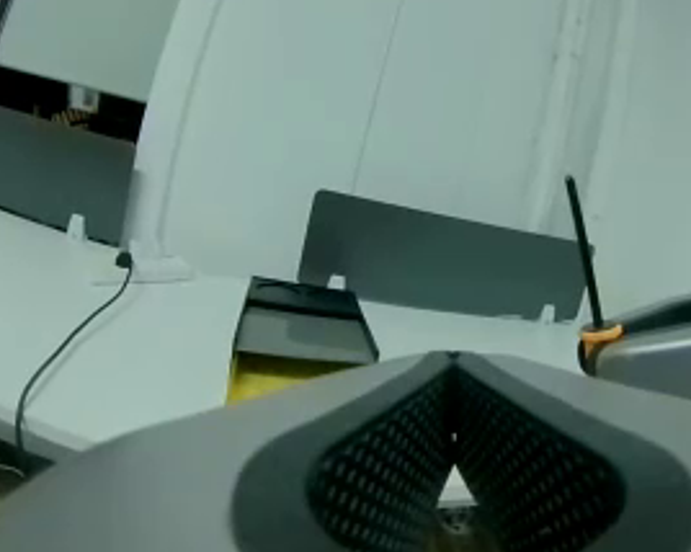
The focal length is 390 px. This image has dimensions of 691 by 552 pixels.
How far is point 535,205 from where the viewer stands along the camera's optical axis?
978 mm

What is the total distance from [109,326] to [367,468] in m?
0.667

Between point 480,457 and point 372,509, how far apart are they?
0.105 ft

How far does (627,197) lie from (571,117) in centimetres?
31.3

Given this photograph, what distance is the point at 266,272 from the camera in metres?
1.068

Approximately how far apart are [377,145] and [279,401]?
3.216ft

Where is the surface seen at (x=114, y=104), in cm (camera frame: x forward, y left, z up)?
(108.8, 73.3, 47.2)

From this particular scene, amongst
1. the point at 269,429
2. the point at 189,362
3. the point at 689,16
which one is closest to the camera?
the point at 269,429

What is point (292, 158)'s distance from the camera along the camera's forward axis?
3.251 feet

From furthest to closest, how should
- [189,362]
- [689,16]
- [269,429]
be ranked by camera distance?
[689,16]
[189,362]
[269,429]

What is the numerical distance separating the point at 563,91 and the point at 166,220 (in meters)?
1.139

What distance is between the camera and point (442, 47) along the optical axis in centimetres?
92.4

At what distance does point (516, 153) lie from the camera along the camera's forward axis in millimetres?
1021

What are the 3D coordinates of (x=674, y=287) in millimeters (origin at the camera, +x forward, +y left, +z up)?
(840, -870, -87)

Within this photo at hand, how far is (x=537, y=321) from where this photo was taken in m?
1.041

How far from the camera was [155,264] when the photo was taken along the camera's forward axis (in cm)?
84.2

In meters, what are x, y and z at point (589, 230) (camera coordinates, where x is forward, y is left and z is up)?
(0.999, -0.707, 0.102)

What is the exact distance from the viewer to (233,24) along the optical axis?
0.885 m

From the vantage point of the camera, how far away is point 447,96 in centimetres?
96.4

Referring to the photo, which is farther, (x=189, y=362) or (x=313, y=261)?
(x=313, y=261)

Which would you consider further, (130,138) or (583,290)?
(130,138)

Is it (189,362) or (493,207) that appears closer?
(189,362)

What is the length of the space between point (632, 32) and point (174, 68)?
1371 mm
